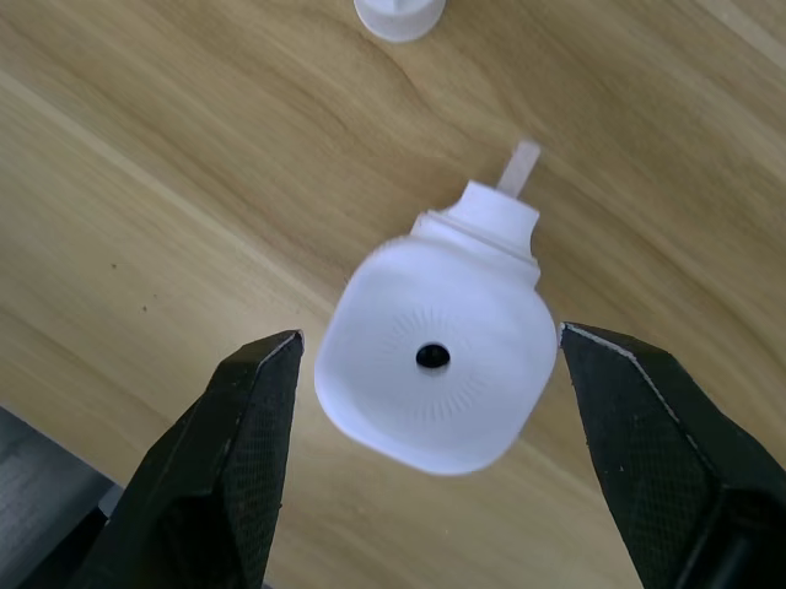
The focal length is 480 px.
Q1. To grasp the mosquito repellent heater, what opening width is needed (inches)? Use a full sentence.
A1. To grasp the mosquito repellent heater, the gripper must open about 1.8 in.

Q2. Give me the depth of the mosquito repellent heater. Measure in inches. Use a full sentence.
A2. In this image, the depth of the mosquito repellent heater is roughly 4.2 in.

Q3. What distance separates the wooden counter from the camera (inches)? Use a full sentence.
A3. The wooden counter is at a depth of 5.7 in.

